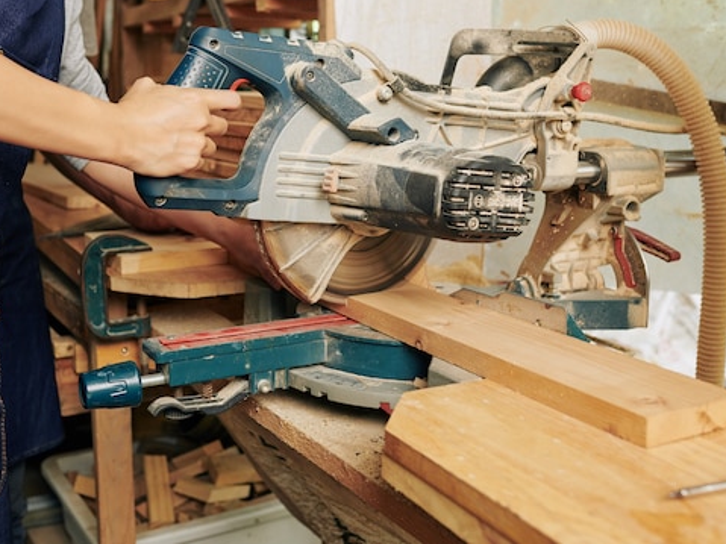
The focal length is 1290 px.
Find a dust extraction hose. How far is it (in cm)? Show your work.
Location: (707, 175)
Edges: (649, 32), (722, 384)
Apparent size = sqrt((722 - 649)^2 + (384 - 32)^2) = 359 px
True size: about 45.5 cm
Depth = focal length * true size / apparent size = 1290 * 45.5 / 359 = 163.5 cm
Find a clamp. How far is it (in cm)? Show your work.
Location: (100, 290)
Edges: (102, 235), (114, 337)
Apparent size = sqrt((114 - 102)^2 + (337 - 235)^2) = 103 px
True size: about 14.1 cm
Depth = focal length * true size / apparent size = 1290 * 14.1 / 103 = 176.6 cm
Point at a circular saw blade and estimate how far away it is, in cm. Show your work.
Location: (338, 258)
Edges: (265, 253), (420, 261)
Apparent size = sqrt((420 - 265)^2 + (261 - 253)^2) = 155 px
True size: about 18.6 cm
Depth = focal length * true size / apparent size = 1290 * 18.6 / 155 = 154.8 cm
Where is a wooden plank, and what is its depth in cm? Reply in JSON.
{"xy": [549, 367], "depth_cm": 130.7}
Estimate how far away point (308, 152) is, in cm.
149.9
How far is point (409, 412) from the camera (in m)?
1.223
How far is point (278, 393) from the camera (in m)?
1.501
